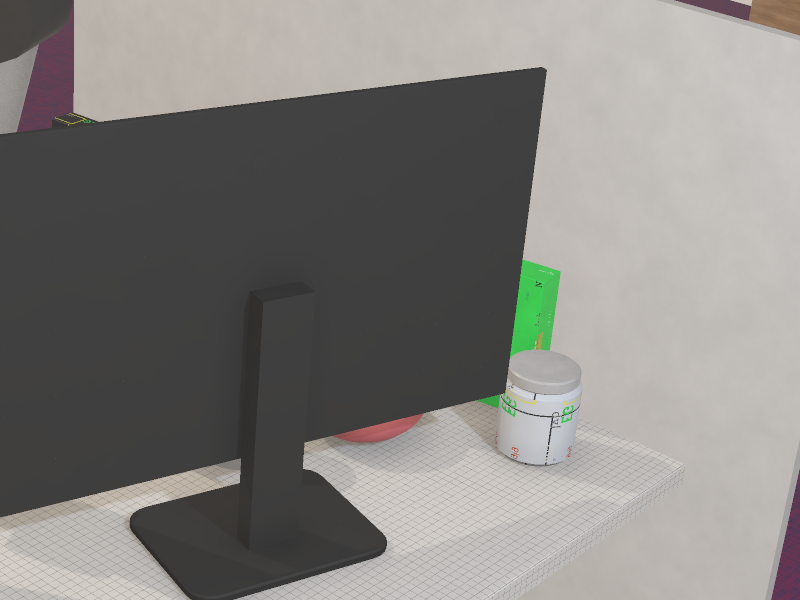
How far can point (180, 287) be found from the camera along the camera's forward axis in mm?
1531

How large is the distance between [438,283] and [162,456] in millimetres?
323

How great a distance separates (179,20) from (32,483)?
1275 mm

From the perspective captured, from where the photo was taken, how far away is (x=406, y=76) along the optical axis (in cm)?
239.2

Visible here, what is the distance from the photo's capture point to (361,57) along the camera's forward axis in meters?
2.436

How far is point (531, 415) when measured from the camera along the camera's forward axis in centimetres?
185.1

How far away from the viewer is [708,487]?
225.9 centimetres

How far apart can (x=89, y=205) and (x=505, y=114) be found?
0.434m

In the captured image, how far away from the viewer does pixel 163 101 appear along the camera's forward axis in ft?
8.969

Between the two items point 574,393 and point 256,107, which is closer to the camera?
point 256,107

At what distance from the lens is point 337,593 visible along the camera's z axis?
163.7 centimetres

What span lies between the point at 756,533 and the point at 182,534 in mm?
872

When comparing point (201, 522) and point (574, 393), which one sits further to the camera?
point (574, 393)

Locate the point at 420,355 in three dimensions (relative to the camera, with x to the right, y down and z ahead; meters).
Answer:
(0.021, 0.056, 1.727)

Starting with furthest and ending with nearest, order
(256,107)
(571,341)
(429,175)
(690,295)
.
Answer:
1. (571,341)
2. (690,295)
3. (429,175)
4. (256,107)

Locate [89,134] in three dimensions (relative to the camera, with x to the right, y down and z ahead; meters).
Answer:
(-0.257, -0.137, 1.417)

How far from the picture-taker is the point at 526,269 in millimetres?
1932
